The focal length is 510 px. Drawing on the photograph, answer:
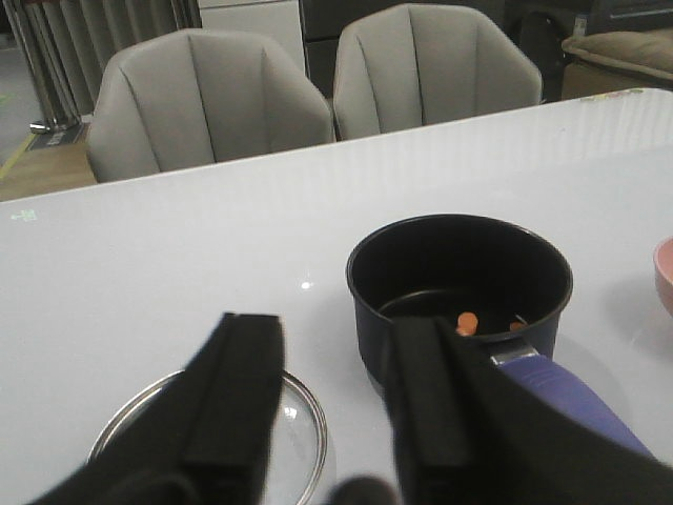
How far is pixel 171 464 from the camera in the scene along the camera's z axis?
71mm

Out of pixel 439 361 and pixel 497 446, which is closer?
pixel 497 446

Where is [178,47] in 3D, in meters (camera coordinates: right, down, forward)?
(-0.334, -0.380, 1.089)

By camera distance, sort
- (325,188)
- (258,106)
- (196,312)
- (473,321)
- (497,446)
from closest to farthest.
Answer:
1. (497,446)
2. (473,321)
3. (196,312)
4. (325,188)
5. (258,106)

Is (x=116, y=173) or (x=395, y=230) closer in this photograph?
(x=395, y=230)

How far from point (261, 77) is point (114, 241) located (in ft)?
1.86

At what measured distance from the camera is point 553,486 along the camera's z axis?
0.06 metres

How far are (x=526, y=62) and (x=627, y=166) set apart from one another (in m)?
0.51

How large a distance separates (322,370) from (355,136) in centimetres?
75.8

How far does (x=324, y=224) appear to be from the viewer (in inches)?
26.20

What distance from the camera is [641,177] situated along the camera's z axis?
708 mm

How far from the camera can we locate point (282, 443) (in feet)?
1.26

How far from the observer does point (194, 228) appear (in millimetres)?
685

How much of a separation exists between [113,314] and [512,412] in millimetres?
531

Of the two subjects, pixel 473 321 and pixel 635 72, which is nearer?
pixel 473 321

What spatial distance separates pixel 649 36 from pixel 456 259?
5.377ft

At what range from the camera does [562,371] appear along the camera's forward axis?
11.95 inches

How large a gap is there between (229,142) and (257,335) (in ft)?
3.57

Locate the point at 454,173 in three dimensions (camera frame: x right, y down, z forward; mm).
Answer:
(174, -83, 767)

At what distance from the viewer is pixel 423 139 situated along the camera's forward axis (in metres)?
0.90

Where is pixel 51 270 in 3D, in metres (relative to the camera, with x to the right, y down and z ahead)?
(-0.342, 0.050, 0.621)

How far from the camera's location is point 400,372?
9.8cm

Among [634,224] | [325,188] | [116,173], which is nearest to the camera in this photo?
[634,224]
